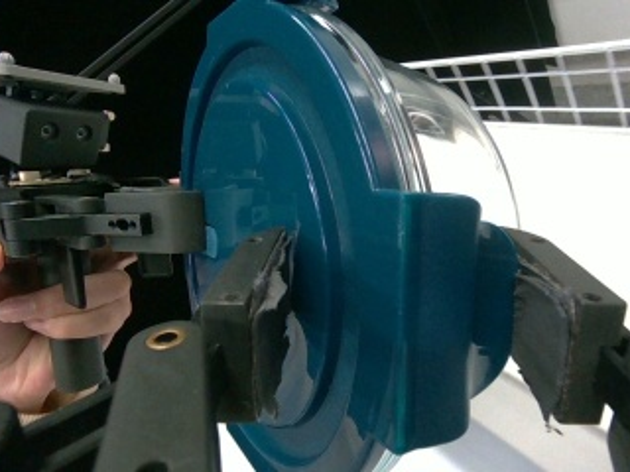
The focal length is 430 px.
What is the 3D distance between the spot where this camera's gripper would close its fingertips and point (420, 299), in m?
0.038

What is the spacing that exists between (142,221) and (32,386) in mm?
166

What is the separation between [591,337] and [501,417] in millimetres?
323

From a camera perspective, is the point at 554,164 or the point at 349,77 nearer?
the point at 349,77

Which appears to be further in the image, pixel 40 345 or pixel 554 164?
pixel 554 164

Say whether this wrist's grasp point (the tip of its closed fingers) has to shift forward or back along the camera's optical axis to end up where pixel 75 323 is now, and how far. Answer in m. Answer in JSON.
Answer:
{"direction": "forward", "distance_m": 0.122}

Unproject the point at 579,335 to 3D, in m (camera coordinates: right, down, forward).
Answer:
(0.042, 0.016, 0.064)

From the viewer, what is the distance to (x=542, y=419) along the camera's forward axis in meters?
0.316

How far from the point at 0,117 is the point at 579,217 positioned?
46.5cm

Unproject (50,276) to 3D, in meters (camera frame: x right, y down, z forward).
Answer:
(-0.134, 0.021, 0.230)

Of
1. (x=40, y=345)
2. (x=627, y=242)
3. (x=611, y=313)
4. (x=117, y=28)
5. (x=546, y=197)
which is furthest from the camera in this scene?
(x=117, y=28)

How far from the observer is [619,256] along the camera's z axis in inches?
14.30

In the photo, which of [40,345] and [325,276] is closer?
[325,276]

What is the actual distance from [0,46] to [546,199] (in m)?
1.022

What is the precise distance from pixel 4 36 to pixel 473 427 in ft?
3.475

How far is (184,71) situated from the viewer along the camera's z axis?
1013mm

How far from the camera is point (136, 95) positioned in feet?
3.277

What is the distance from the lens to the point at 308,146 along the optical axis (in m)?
0.095

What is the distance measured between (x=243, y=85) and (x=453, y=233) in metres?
0.095

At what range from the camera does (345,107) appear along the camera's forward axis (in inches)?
3.25

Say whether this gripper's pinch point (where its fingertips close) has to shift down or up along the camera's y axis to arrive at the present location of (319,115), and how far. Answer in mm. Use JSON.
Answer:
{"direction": "up", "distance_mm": 32}

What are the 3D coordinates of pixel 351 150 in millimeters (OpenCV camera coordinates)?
(7, -16, 82)

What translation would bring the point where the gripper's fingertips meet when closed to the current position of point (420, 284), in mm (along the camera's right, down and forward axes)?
(-1, 2, -38)

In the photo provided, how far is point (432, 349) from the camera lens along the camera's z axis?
0.074 m

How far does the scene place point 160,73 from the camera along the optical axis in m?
0.998

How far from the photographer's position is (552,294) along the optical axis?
2.78 inches

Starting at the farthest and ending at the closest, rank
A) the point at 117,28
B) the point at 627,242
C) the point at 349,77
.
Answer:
1. the point at 117,28
2. the point at 627,242
3. the point at 349,77
